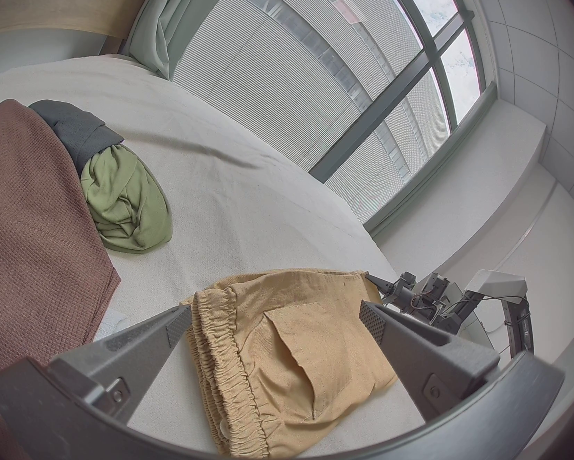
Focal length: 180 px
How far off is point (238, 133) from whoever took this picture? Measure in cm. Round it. 75
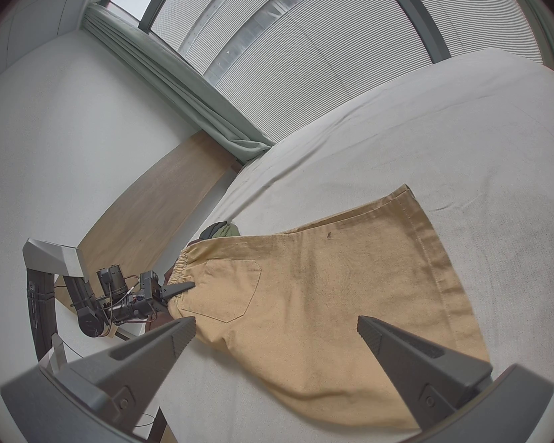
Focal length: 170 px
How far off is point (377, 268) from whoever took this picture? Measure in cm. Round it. 18
